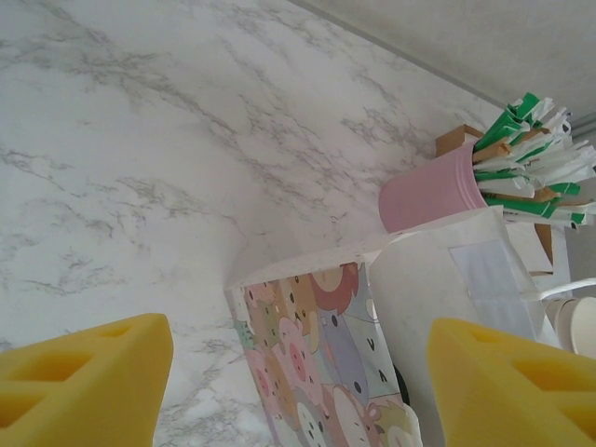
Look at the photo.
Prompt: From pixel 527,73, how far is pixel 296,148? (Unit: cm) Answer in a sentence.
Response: Measured point to point, pixel 527,73 and pixel 296,148 are 50.6 cm apart.

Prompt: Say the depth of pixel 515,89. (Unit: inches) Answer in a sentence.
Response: The depth of pixel 515,89 is 28.4 in.

